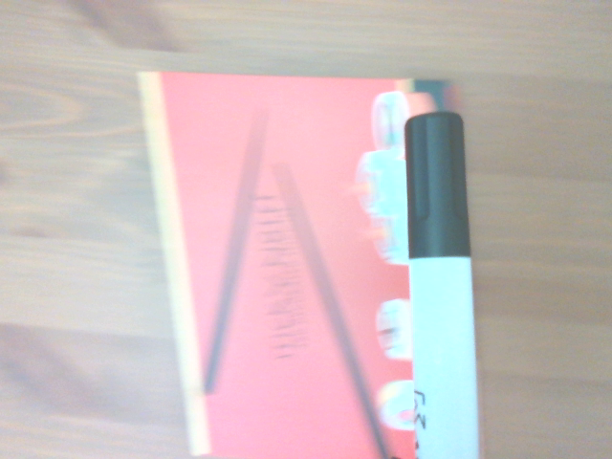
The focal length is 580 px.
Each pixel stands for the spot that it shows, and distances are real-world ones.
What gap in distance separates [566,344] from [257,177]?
0.497 feet

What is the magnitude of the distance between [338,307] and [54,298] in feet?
0.435

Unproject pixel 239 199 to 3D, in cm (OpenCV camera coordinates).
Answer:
(-2.9, -1.1, 25.2)

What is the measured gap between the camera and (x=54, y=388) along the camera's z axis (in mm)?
279

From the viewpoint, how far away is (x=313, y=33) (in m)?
0.249

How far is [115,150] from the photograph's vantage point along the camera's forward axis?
260 mm

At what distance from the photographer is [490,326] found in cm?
25.5

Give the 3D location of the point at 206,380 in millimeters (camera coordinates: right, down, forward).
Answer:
(-46, 71, 264)

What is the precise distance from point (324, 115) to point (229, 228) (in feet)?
0.210

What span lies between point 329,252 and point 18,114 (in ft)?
0.501

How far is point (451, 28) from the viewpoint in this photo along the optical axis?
0.798 ft

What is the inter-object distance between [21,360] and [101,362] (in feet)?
0.131

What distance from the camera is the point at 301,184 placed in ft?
0.810

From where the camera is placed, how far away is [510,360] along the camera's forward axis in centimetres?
25.6

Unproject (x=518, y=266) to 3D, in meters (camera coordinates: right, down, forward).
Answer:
(0.091, 0.018, 0.251)

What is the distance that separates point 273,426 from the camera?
26.4 cm

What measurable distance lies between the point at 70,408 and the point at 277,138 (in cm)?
16.4

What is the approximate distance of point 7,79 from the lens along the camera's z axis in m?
0.261
